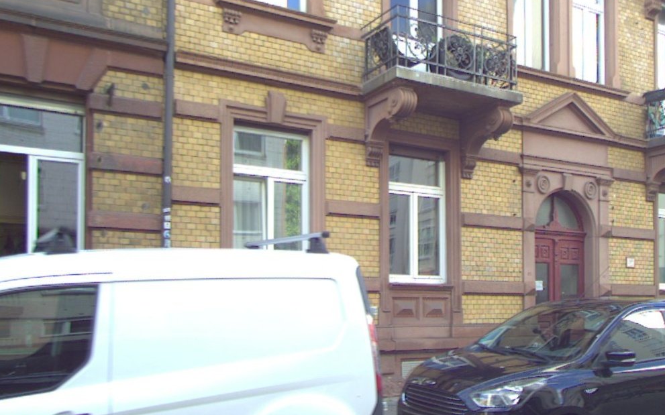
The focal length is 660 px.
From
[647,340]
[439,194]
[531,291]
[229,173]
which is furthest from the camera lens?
[531,291]

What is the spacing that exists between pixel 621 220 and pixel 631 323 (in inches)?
280

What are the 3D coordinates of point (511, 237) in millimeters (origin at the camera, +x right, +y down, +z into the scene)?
(3084, 504, 11328)

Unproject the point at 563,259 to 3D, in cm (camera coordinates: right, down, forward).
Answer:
(433, 95, 1231)

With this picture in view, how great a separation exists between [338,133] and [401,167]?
470cm

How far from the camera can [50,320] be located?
3.54 metres

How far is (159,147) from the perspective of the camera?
8.47 meters

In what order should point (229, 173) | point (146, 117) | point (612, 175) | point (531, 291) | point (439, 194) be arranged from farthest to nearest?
1. point (612, 175)
2. point (531, 291)
3. point (439, 194)
4. point (229, 173)
5. point (146, 117)

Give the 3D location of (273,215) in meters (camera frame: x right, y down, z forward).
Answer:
(-0.90, 0.13, 10.08)

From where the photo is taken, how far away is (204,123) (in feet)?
29.0

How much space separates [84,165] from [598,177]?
29.8 ft

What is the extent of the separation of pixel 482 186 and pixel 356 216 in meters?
2.53

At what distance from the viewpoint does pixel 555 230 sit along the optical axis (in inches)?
480

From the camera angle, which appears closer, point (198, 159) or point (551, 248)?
point (198, 159)

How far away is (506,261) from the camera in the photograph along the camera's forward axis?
11.2 meters

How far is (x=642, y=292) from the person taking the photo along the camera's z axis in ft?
42.2

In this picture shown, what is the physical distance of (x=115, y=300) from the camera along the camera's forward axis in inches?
141

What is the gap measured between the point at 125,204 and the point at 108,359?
16.6 feet

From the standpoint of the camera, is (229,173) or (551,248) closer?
(229,173)

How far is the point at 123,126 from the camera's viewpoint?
27.3 feet

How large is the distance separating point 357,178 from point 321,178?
0.62 meters

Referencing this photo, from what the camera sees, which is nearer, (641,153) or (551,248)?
(551,248)

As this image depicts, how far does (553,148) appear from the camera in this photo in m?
12.0
